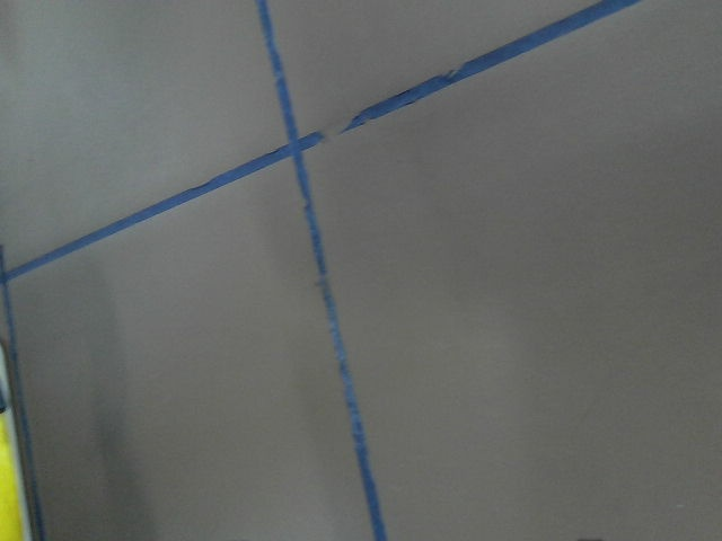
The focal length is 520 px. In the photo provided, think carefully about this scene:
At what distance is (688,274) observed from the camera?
0.30m

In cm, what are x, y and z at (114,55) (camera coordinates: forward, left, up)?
(48.2, 22.9, 19.8)

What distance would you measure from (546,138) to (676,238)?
0.10m

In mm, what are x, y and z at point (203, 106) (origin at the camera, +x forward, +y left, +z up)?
(439, 134, 137)

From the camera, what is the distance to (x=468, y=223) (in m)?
0.35

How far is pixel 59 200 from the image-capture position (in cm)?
51.3

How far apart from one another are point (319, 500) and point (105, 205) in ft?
1.07

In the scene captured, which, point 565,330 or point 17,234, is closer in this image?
point 565,330

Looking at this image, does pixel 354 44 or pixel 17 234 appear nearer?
pixel 354 44

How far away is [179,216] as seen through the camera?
1.474 ft

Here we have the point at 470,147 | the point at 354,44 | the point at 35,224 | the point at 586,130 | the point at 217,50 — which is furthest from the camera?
the point at 35,224

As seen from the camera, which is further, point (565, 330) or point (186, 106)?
point (186, 106)

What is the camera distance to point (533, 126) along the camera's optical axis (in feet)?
1.08

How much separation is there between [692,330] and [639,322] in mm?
27

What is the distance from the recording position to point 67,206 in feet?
1.67

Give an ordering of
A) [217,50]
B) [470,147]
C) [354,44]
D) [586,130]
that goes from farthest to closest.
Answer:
[217,50] > [354,44] > [470,147] > [586,130]

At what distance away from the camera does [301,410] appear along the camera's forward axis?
400 mm

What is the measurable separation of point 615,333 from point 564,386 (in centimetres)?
4.5

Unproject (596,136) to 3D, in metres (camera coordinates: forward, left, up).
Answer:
(0.316, -0.142, 0.080)

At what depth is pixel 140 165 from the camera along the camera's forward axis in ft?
1.54

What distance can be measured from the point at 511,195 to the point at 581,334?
97mm

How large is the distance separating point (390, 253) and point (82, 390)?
34.0 centimetres

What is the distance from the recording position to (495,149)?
34.0 cm
